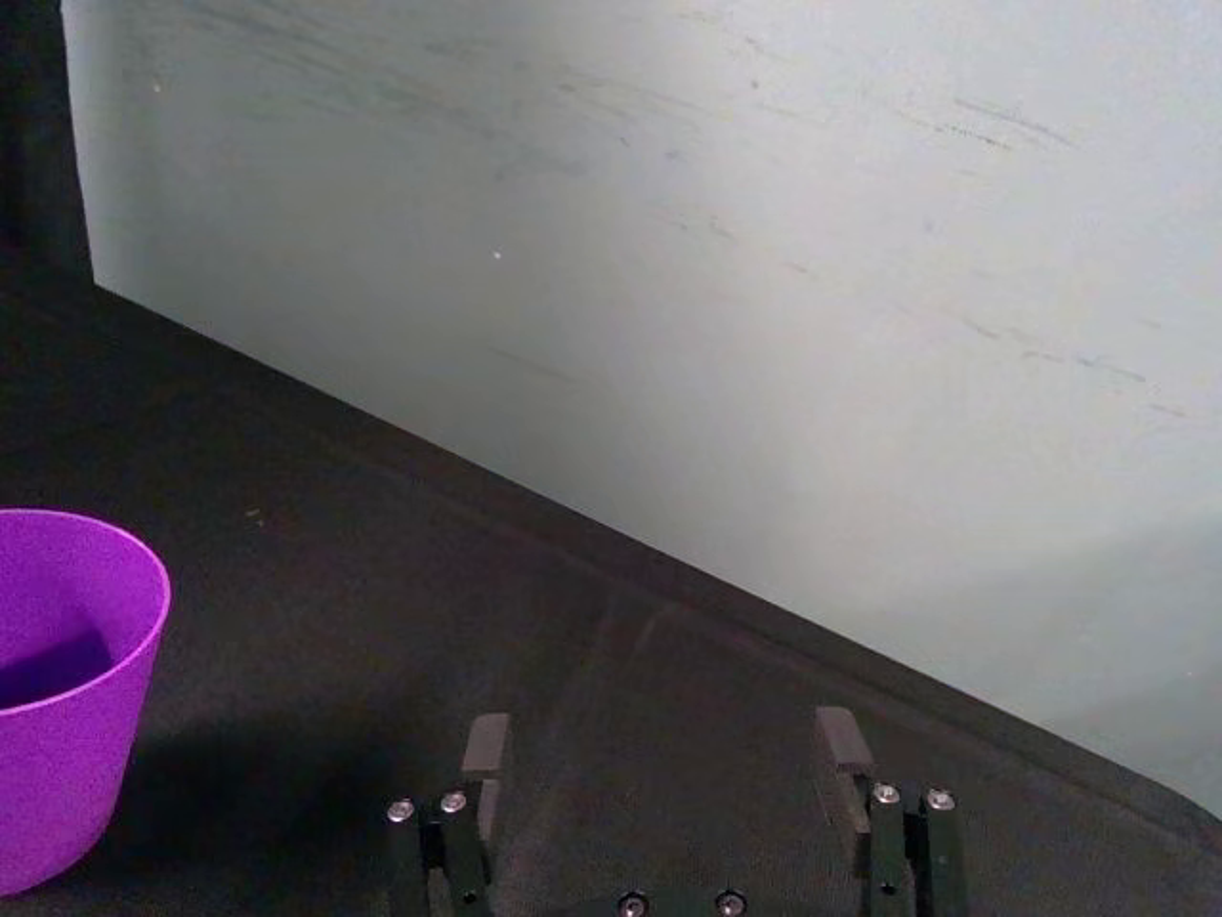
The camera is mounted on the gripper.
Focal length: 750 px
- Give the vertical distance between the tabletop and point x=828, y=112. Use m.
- 0.165m.
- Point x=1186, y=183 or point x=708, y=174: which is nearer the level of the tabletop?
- Point x=708, y=174.
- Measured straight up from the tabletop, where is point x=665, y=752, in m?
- 0.000m.
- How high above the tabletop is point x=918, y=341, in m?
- 0.042m.
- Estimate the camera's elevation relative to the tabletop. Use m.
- 0.280m.
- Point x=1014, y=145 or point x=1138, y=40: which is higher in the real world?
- Point x=1138, y=40.
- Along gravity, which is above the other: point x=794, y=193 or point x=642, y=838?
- Point x=794, y=193.
